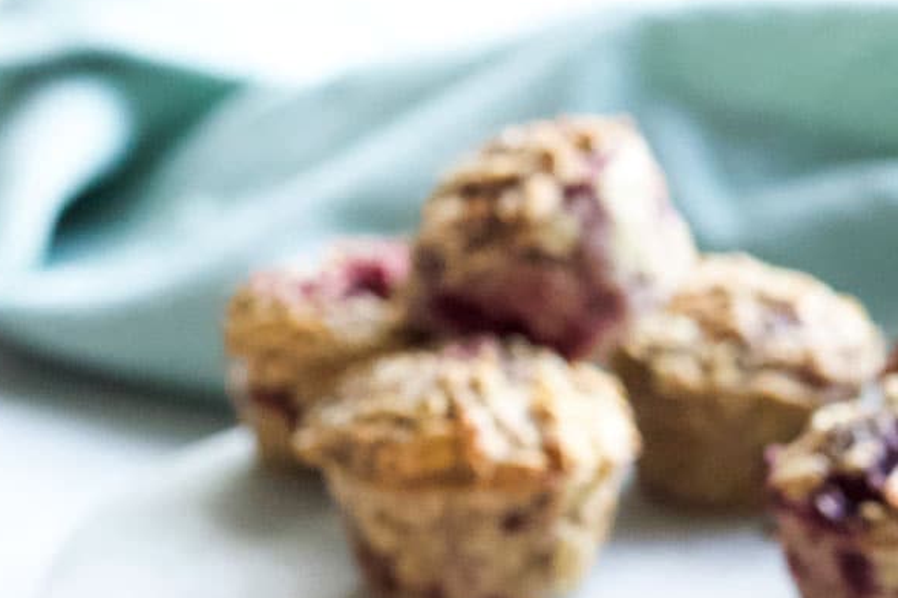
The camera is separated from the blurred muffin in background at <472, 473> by 48.5 cm.
